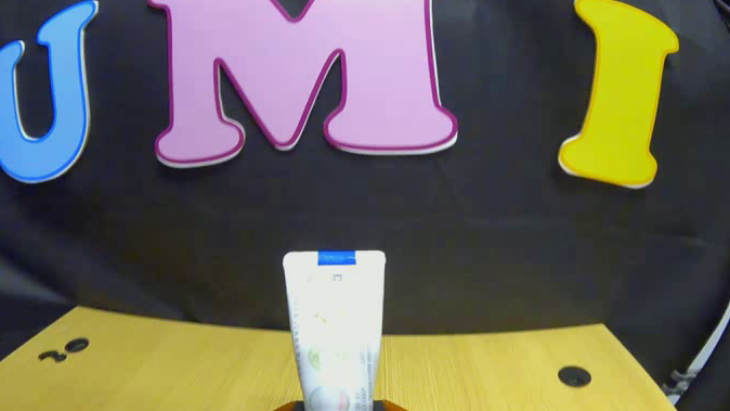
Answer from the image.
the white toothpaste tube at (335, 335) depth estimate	0.108 m
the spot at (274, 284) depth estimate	0.489 m
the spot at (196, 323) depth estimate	0.547 m
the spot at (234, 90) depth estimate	0.361 m
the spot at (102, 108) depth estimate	0.354 m
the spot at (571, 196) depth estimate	0.408 m
